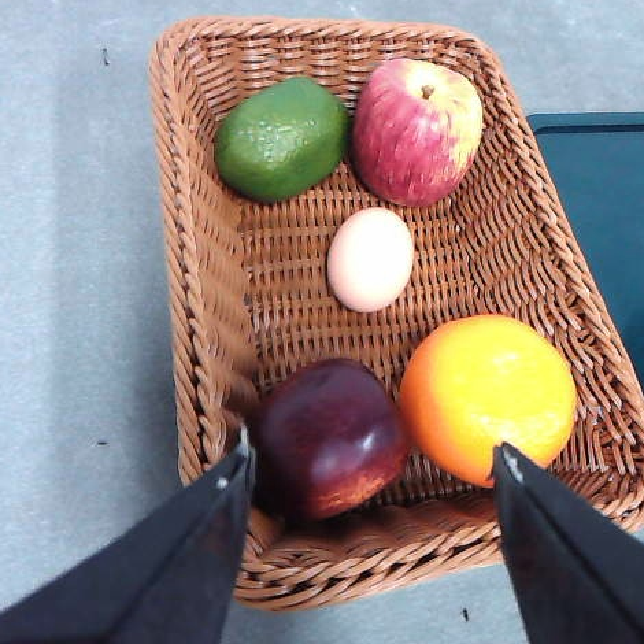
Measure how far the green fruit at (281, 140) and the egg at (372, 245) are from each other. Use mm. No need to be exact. 70 mm
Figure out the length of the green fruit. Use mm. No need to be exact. 76 mm
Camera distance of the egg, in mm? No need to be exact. 308 mm
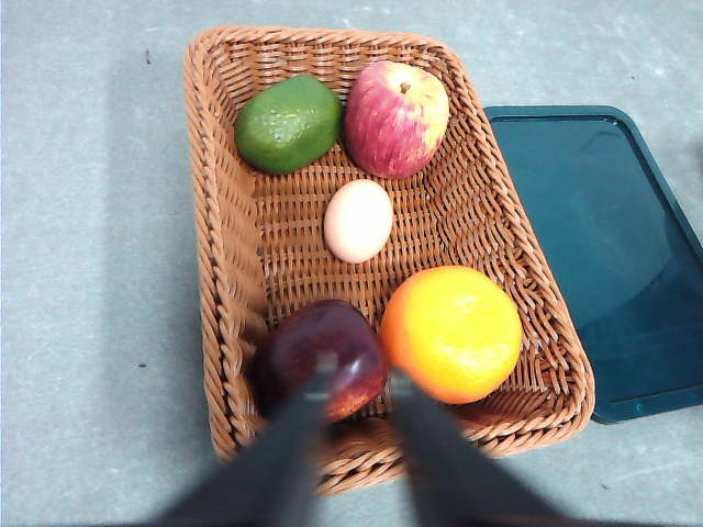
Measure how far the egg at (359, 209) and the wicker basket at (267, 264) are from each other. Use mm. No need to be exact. 69 mm
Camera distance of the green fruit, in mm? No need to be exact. 314 mm
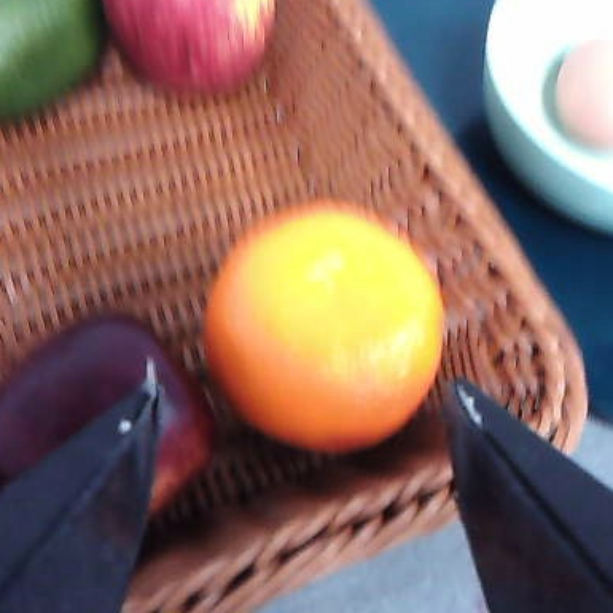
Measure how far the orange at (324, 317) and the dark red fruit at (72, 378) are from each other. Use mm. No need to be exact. 71 mm
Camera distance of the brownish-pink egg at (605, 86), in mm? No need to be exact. 336 mm
